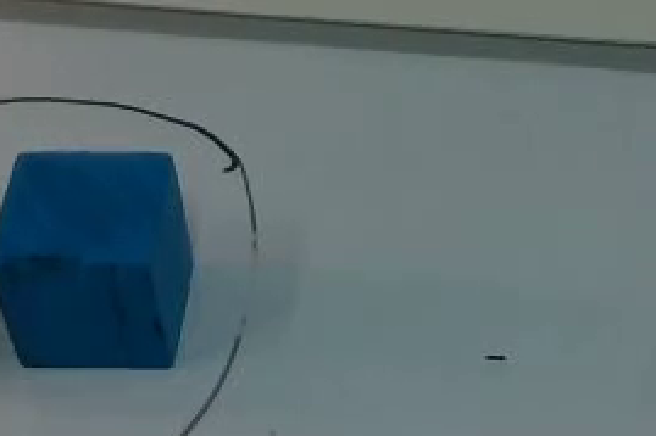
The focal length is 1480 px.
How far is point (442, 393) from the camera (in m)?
0.479
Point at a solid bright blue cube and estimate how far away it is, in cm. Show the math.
Pixel: (86, 252)
Endpoints: (89, 152), (89, 366)
Apparent size = 366 - 152 = 214 px
Actual size ≈ 6.9 cm
Depth = focal length * actual size / apparent size = 1480 * 6.9 / 214 = 47.7 cm
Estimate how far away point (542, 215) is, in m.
0.534
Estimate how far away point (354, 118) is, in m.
0.568
